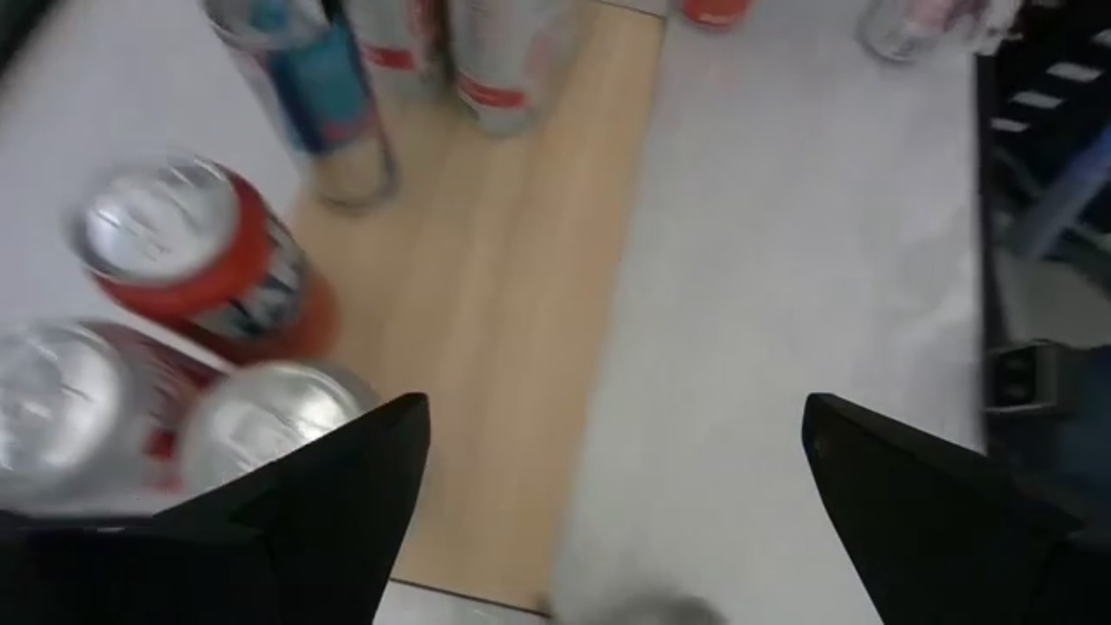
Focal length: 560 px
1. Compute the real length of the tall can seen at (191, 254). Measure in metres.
0.117 meters.
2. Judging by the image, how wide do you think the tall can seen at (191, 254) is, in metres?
0.061 meters.
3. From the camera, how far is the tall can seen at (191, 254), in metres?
0.195 meters.
